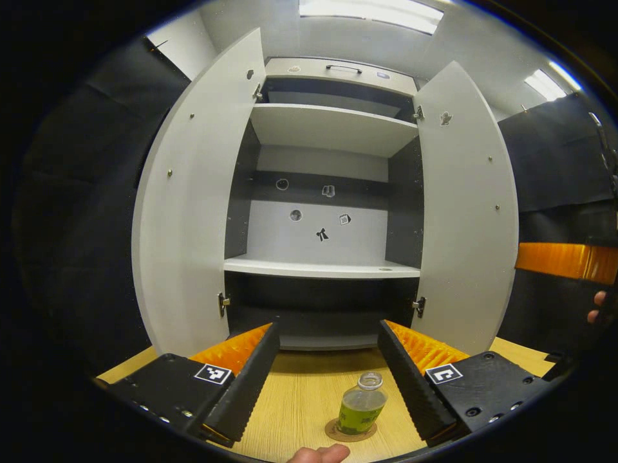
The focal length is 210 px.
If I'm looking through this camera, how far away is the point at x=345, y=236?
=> 70 centimeters
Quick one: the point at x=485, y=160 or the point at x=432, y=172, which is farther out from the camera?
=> the point at x=432, y=172
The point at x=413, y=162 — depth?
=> 51 centimeters
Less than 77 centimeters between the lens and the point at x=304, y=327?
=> yes
